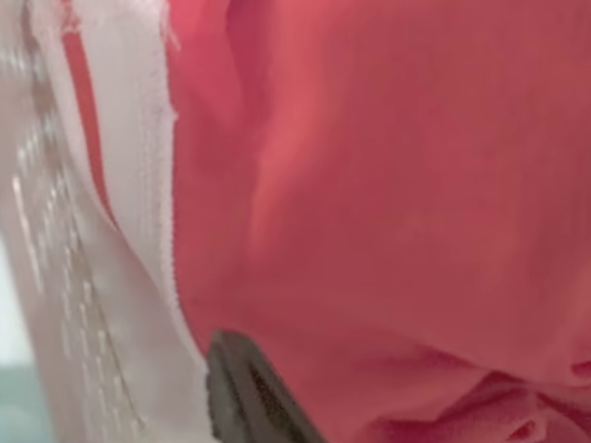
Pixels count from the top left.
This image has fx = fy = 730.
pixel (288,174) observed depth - 6 inches
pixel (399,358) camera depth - 7 inches
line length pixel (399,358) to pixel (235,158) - 2 inches
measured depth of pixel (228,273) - 6 inches
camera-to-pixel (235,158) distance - 6 inches
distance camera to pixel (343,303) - 6 inches
